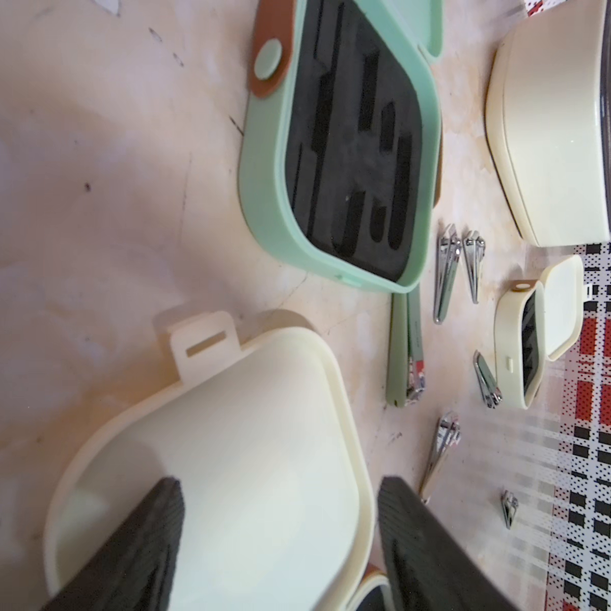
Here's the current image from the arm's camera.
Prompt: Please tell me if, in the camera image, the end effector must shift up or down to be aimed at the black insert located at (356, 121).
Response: Up.

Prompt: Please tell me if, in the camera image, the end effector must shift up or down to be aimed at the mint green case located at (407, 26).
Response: Up.

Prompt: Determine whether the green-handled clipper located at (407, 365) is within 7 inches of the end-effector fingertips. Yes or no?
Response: Yes.

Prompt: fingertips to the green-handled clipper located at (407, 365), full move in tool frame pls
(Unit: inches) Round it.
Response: 3 inches right / 1 inch down / 3 inches forward.

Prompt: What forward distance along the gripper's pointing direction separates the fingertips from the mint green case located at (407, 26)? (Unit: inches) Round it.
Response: 5 inches.

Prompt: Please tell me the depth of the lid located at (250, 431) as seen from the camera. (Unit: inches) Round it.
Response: 5 inches.

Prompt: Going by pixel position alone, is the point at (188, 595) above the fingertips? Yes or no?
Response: No.

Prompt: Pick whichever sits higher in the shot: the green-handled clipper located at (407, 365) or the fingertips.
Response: The green-handled clipper located at (407, 365) is higher in the shot.

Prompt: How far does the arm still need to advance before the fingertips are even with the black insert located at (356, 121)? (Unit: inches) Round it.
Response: 4 inches.

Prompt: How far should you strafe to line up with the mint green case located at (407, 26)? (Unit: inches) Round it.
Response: 2 inches right.

